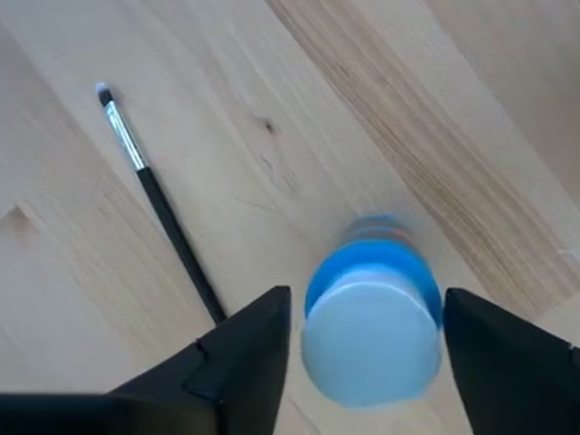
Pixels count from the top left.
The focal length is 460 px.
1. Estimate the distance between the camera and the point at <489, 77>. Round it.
Relative to the camera, the point at <489, 77> sits at a depth of 7 inches.
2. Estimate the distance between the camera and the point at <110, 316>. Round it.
The distance between the lens and the point at <110, 316> is 8 inches.
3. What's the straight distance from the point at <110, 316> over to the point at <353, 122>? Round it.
A string stretched from the point at <110, 316> to the point at <353, 122> would measure 5 inches.
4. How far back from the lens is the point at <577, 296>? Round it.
The estimated depth of the point at <577, 296> from the camera is 7 inches.
